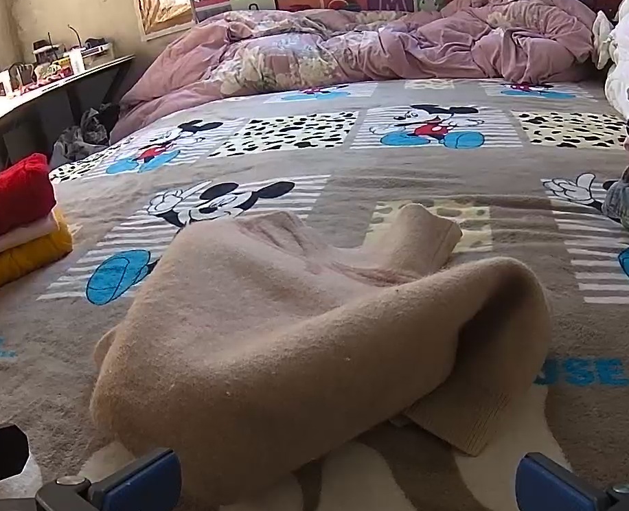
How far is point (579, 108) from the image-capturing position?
41.97 inches

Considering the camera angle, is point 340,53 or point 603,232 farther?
point 340,53

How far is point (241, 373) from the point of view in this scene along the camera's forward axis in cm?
25.9

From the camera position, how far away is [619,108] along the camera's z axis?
1.015 meters

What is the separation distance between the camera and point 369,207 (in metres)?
0.648

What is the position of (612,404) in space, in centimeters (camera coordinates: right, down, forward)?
(21.4, 10.1, 31.2)

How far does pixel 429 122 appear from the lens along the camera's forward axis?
100.2cm

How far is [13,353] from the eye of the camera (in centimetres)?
46.0

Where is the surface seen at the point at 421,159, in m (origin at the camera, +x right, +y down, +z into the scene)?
(0.165, -0.153, 0.788)

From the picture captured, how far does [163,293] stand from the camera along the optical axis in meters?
0.324

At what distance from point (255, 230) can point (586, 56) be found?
1336 mm

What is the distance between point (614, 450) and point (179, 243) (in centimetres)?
35.3

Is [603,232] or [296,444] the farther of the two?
[603,232]

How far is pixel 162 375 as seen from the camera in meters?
0.263

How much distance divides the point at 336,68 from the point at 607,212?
1161 millimetres

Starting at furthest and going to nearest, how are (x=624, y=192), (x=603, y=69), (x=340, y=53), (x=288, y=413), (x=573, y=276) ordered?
(x=340, y=53) → (x=603, y=69) → (x=624, y=192) → (x=573, y=276) → (x=288, y=413)

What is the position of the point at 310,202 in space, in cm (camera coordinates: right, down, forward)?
(-0.6, -7.0, 67.9)

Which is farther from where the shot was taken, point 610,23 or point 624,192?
point 610,23

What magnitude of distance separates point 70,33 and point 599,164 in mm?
2212

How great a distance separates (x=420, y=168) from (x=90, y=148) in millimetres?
1471

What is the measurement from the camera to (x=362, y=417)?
0.286m

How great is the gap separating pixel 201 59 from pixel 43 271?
1.278 metres

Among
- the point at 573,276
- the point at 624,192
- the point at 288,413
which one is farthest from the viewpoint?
the point at 624,192
